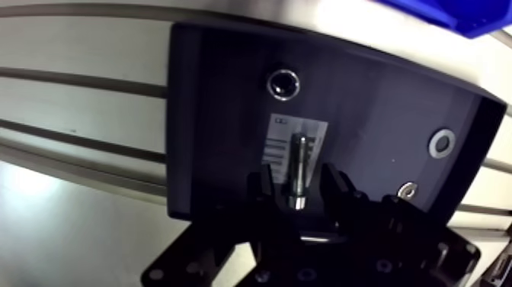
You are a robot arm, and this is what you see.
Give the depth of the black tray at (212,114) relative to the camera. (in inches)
7.0 in
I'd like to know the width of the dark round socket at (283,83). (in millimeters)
18 mm
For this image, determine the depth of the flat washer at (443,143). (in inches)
6.9 in
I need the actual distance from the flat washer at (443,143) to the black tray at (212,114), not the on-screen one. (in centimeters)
16.4 cm
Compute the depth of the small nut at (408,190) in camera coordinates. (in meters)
0.198 m
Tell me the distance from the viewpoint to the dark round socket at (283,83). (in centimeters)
15.7 cm
